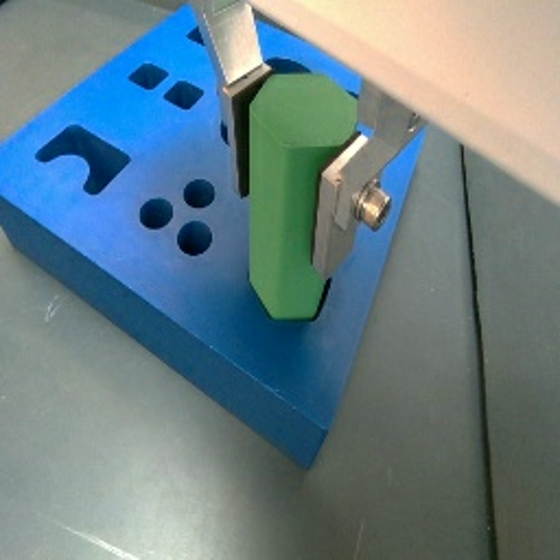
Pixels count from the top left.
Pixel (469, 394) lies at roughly twenty-one centimetres from the camera.
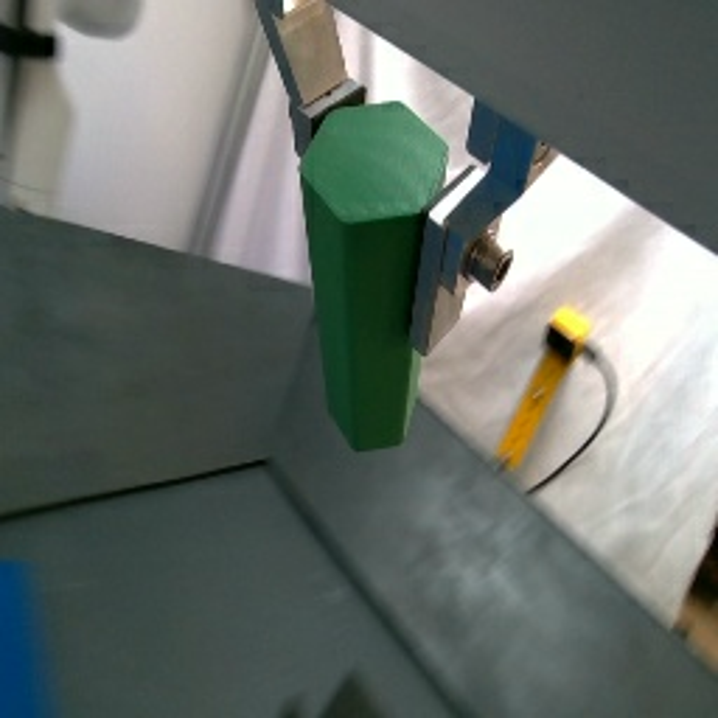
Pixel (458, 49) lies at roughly eight centimetres from the camera.
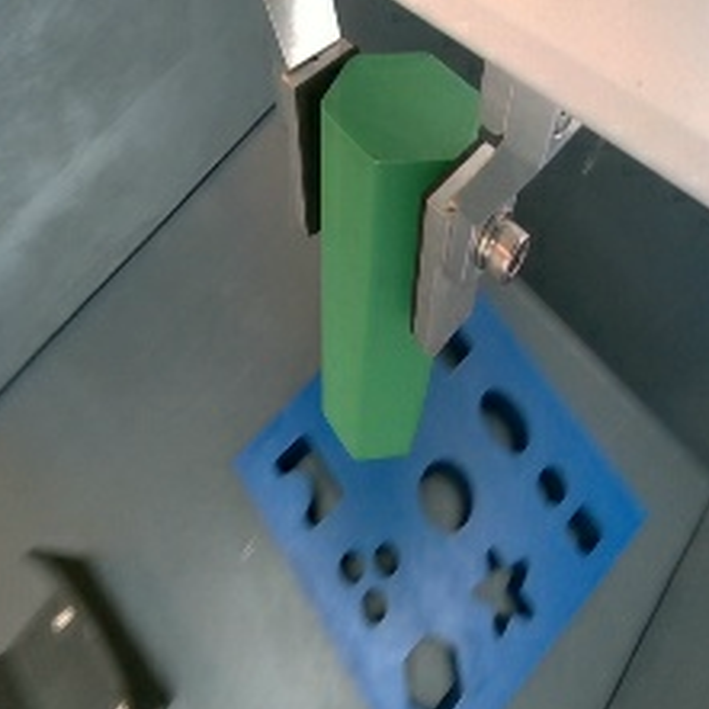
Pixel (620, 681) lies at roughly thirty-nine centimetres from the camera.
